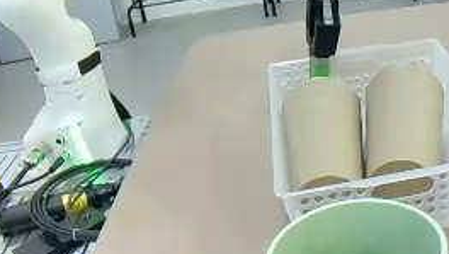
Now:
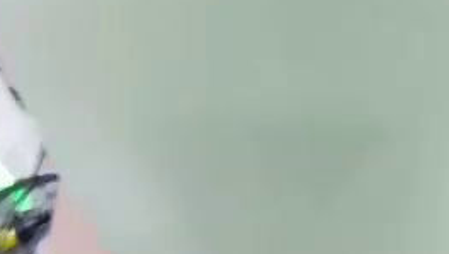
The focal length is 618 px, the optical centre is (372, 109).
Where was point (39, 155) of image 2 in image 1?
[122, 143]
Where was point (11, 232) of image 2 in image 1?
[82, 196]
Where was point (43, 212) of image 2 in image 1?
[115, 185]
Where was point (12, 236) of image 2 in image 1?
[83, 199]
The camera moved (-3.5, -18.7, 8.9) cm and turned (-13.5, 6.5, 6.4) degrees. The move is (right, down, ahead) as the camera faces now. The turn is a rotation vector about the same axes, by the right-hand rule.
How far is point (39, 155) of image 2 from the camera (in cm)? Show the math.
In image 1: (122, 143)
Lens distortion: too large to triangulate
Estimated depth ≈ 87.2 cm
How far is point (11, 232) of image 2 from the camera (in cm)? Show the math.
In image 1: (82, 196)
Lens distortion: too large to triangulate
Estimated depth ≈ 75.5 cm
